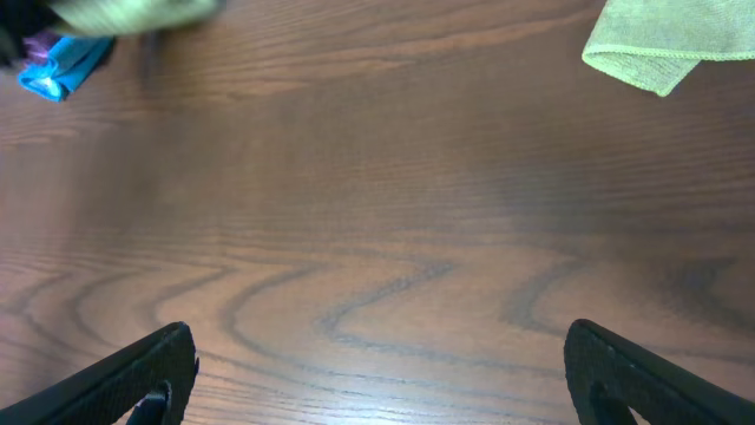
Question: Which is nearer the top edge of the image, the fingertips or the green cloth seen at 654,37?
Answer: the green cloth seen at 654,37

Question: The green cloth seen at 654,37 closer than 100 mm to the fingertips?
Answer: no

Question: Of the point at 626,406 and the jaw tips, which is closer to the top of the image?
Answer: the jaw tips

